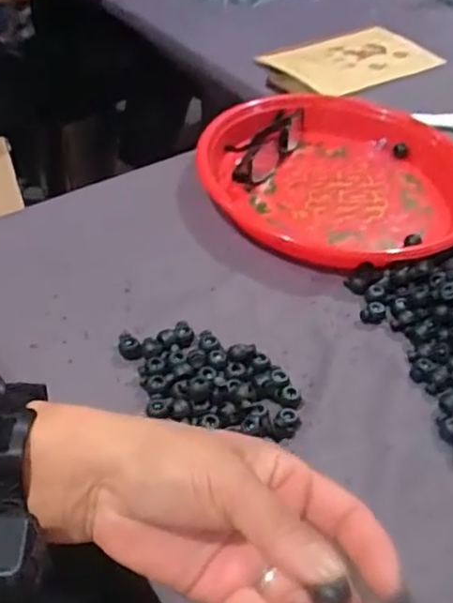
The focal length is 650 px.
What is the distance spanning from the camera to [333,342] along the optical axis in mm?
503

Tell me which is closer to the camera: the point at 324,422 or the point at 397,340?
the point at 324,422

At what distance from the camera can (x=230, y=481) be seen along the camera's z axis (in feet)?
0.838

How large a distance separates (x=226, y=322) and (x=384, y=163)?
289 mm

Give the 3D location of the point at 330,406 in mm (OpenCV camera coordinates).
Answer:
(72, 74, 456)

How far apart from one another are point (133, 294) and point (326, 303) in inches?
6.02

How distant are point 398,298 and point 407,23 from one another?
80.8cm

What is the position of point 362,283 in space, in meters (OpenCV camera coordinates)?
(0.109, -0.012, 0.542)

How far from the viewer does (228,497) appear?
25.4 cm

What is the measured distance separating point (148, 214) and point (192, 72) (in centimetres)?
70.6

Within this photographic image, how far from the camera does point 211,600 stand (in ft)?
0.907

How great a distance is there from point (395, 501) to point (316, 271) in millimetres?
215

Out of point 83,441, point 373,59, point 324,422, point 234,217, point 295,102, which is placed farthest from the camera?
point 373,59

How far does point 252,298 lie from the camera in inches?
20.84

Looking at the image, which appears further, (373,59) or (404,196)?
(373,59)

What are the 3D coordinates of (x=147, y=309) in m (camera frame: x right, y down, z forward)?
(-0.060, 0.008, 0.501)

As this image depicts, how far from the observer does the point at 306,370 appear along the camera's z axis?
478 mm

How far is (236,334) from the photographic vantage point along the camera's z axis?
0.494m

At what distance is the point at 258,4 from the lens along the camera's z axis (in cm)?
112.3

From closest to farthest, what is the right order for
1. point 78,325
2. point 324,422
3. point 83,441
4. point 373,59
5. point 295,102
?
point 83,441, point 324,422, point 78,325, point 295,102, point 373,59

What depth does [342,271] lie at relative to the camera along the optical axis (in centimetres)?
55.6

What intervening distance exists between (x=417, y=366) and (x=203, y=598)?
26.6cm

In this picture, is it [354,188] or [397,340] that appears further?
[354,188]
